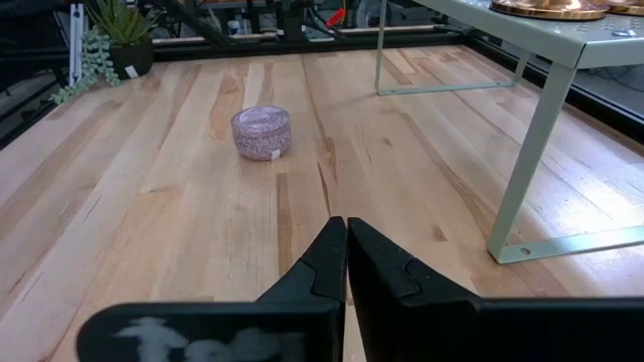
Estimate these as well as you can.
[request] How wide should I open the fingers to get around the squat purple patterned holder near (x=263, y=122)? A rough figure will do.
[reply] 6 cm
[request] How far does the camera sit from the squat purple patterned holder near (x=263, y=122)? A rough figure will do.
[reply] 33 cm
